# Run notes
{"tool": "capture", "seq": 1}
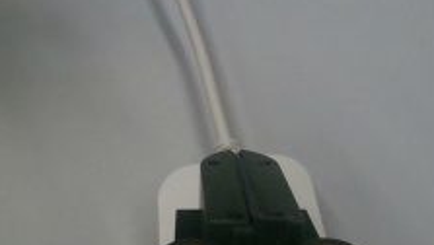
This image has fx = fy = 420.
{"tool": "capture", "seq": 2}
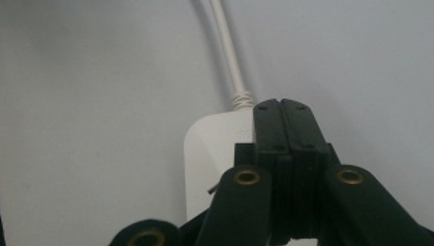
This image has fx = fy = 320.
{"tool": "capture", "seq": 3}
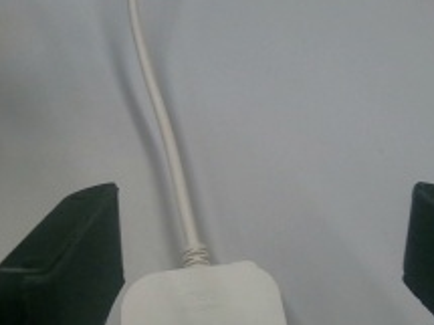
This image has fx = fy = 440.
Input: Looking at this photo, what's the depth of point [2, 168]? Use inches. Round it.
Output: Approximately 10 in.
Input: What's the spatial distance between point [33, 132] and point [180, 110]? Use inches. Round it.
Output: They're about 4 in apart.
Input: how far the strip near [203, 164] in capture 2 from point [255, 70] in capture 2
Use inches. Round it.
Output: About 3 in, straight-line.
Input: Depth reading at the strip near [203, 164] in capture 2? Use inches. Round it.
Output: That's 6 in.
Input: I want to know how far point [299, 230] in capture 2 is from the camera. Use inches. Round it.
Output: Depth: 3 in.
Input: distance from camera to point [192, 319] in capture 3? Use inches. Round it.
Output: Roughly 7 in from the viewpoint.
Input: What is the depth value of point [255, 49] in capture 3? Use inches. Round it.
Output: Point [255, 49] in capture 3 sits about 14 in away.
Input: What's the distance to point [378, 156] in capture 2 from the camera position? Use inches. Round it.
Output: That's 7 in.
